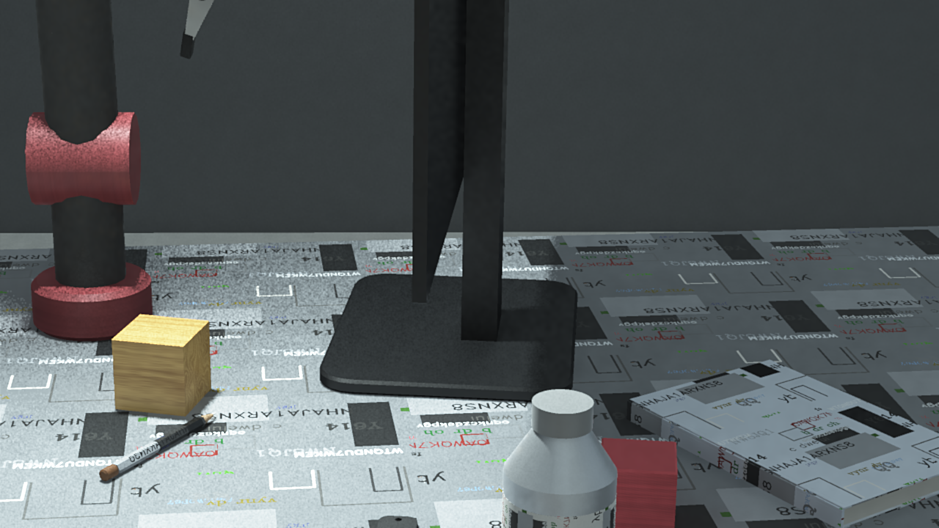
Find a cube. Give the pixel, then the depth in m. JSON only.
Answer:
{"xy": [161, 364], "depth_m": 1.114}

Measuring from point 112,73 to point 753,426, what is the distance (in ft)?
1.619

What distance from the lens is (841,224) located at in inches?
152.01

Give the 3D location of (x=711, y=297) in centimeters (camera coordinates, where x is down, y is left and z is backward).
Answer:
(2.6, -18.6, -135.4)

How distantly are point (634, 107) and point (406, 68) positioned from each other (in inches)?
19.36

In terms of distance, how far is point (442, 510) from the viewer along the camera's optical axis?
1003 millimetres

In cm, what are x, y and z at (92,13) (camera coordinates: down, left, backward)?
(-16.7, 25.1, -117.8)

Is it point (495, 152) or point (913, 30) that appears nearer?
point (495, 152)

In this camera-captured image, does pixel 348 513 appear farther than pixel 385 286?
No

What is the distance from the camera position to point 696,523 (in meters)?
0.993

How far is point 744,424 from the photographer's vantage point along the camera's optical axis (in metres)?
1.092

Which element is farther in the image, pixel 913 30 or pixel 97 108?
pixel 913 30

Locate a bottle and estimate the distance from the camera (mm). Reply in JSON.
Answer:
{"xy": [560, 468], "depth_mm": 843}

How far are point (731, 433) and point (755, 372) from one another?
0.342 feet

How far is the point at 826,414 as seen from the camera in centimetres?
110.9

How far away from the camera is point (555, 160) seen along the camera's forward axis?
3773 millimetres

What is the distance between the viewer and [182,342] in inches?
43.82

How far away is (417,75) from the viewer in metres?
0.930

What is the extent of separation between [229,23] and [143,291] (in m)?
2.447
